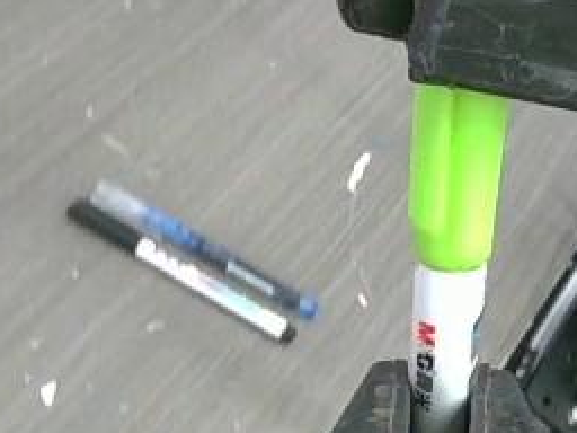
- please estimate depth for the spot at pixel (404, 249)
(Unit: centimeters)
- Approx. 56.7 centimeters.
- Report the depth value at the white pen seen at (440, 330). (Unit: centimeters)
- Approx. 11.9 centimeters.
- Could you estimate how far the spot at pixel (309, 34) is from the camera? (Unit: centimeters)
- Approx. 62.7 centimeters.
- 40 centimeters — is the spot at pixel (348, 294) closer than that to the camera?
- Nope.
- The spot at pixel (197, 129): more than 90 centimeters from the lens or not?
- Nope.
